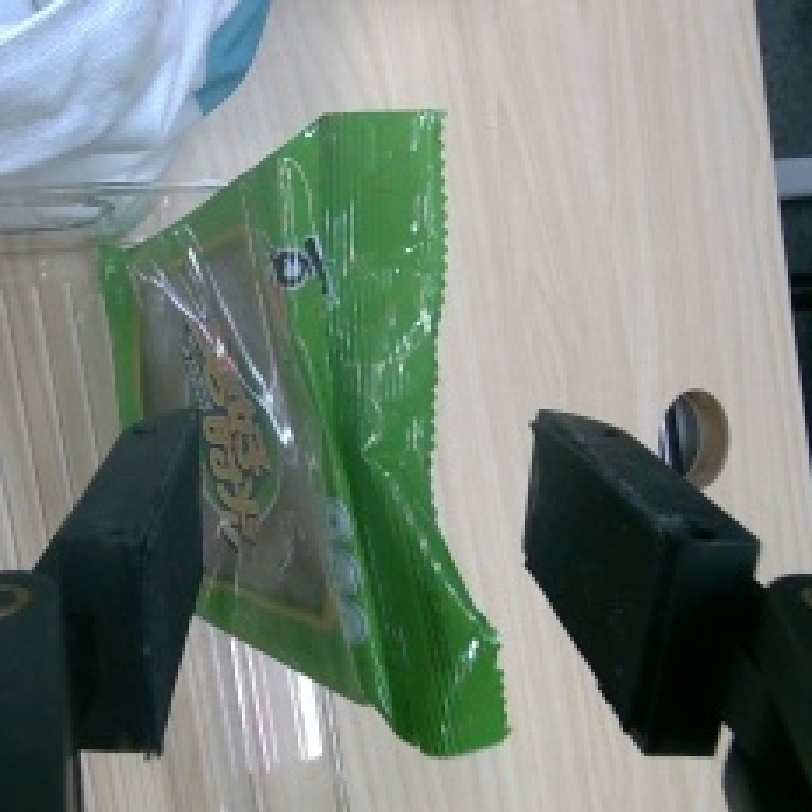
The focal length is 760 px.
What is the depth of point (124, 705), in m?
0.074
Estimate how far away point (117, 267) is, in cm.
24.3
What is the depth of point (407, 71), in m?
0.299
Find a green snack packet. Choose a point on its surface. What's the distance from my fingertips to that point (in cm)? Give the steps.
Where the fingertips would meet: at (359, 463), depth ≈ 11.2 cm
Green snack packet: at (330, 456), depth ≈ 13.7 cm
Forward = object depth − fingertip depth = 13.7 − 11.2 = 2.5 cm
Right of the fingertips ≈ -0.3 cm
Down from the fingertips ≈ 0.0 cm
Total distance = √(forward² + right² + down²) = √(2.5² + (-0.3)² + 0.0²) = 2.5 cm
